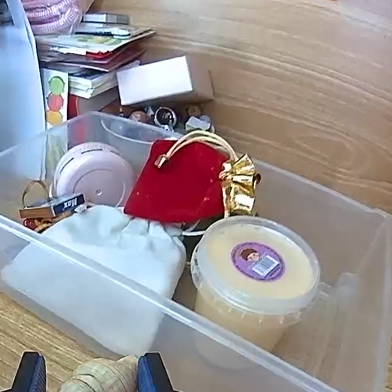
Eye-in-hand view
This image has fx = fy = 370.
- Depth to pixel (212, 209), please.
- 22.8 cm
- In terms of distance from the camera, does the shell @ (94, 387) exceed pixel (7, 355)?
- No
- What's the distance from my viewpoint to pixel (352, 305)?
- 23.6 cm
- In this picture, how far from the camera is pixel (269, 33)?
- 34.1 cm
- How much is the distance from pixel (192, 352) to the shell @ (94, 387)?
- 5.1 cm
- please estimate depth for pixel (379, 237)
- 23.3 cm
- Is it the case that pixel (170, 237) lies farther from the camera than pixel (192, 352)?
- Yes
